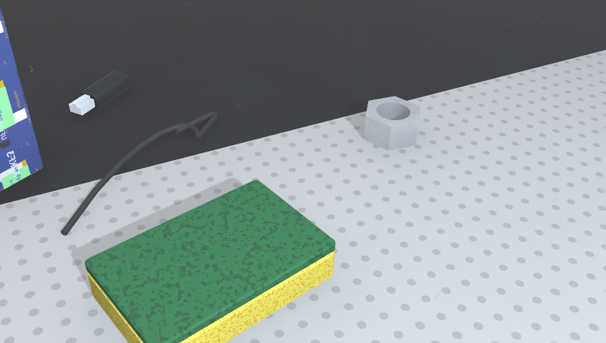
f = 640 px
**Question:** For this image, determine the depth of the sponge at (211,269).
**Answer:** 32.4 centimeters

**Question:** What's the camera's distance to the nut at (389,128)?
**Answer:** 45.1 centimeters

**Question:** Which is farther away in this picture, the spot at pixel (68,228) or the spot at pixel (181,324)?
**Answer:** the spot at pixel (68,228)

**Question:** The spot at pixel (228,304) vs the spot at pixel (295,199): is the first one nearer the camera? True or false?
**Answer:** true

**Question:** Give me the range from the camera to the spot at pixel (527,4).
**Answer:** 69.3 centimeters

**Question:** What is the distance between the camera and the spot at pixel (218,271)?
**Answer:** 32.3 centimeters

